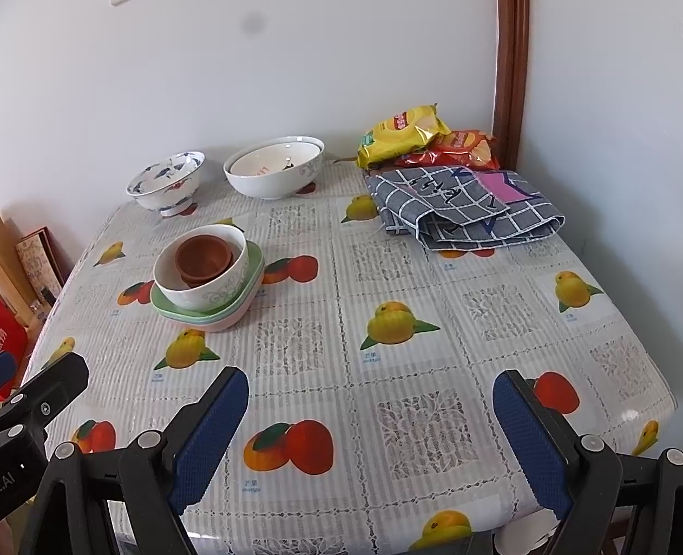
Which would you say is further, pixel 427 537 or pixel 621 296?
pixel 621 296

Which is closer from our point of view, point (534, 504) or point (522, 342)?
point (534, 504)

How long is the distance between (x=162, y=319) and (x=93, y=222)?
593 millimetres

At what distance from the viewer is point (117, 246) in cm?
55.5

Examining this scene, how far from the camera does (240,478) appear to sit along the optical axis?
0.820ft

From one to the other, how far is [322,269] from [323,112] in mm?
414

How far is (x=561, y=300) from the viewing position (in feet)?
1.154

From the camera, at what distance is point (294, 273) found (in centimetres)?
44.1

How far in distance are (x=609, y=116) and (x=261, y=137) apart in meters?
0.693

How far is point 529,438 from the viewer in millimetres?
76

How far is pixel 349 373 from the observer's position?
12.64 inches

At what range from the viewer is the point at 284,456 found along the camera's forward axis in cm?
26.4

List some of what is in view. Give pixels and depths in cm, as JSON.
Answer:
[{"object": "big white bowl", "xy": [274, 175], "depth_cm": 52.9}, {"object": "folded checked cloth", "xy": [465, 213], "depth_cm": 45.5}, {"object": "blue-patterned bowl", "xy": [168, 186], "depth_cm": 53.1}]

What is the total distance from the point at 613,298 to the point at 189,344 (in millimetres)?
681

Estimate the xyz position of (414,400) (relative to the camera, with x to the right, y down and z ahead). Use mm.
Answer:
(66, 115, 292)

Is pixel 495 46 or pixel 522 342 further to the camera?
pixel 495 46

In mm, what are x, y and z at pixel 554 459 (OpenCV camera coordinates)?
(52, 46, 61)

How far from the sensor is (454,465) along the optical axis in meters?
0.240
